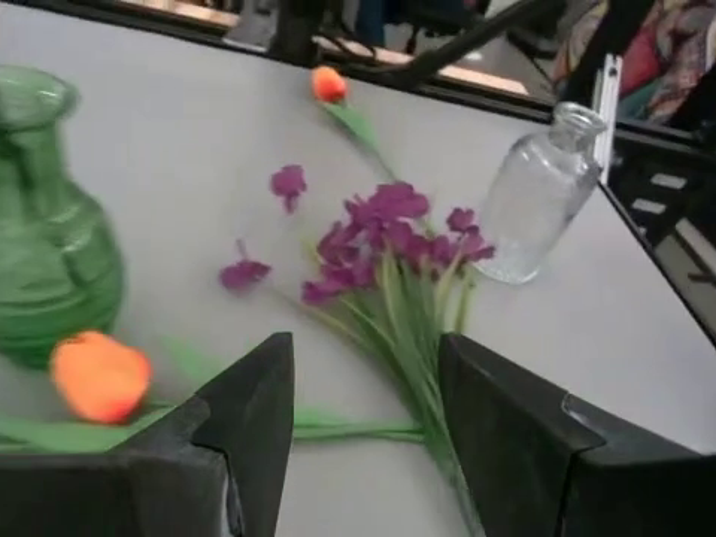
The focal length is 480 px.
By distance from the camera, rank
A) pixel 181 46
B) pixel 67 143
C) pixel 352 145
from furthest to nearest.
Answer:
pixel 181 46 → pixel 352 145 → pixel 67 143

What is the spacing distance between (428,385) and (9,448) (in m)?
0.207

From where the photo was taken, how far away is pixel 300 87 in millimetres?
555

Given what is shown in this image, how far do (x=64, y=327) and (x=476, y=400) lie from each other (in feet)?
0.631

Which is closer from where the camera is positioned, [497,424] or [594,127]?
[497,424]

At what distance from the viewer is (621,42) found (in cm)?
58.3

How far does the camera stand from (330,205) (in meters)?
0.401

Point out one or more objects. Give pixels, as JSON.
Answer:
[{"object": "empty clear vase", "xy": [542, 194]}, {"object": "green glass vase", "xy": [27, 246]}]

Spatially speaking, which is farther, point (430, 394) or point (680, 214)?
point (680, 214)

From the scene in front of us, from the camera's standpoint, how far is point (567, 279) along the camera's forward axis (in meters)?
0.410

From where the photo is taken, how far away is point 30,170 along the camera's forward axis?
172 millimetres

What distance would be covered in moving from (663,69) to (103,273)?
311.8 centimetres

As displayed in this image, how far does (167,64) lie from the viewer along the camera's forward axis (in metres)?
0.515

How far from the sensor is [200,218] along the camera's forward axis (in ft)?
1.142

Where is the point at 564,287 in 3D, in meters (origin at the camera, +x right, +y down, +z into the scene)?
(0.165, 0.015, 0.400)

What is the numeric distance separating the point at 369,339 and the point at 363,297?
0.028 m

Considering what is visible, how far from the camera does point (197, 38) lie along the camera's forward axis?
0.578 metres

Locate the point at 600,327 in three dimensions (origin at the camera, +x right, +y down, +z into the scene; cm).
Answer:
(18.1, 4.4, 37.5)
